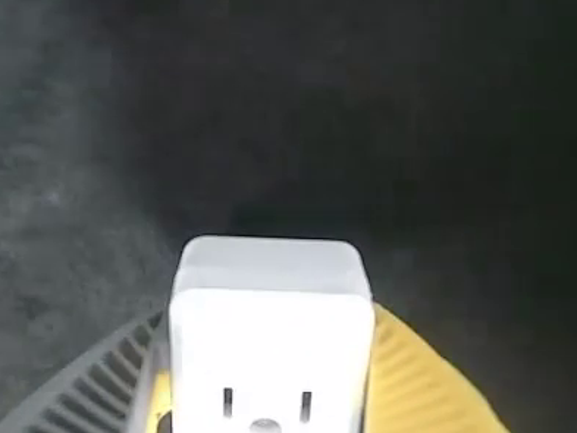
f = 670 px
Which is nearer in depth, the point at 441,288 or the point at 338,385?
the point at 338,385

Tell me if the point at 160,376 is beyond 20 cm from the camera. True or false?
false

Straight-line distance, the white outlet socket located at 267,301 to the point at 338,385?
~2.1 cm

The white outlet socket located at 267,301 closer than 5.1 cm to the lens? True or false?
false

How far away does the point at 469,194 sit from the point where this was shot?
~11.9 cm

please estimate depth for the point at 82,358
~10.4 cm

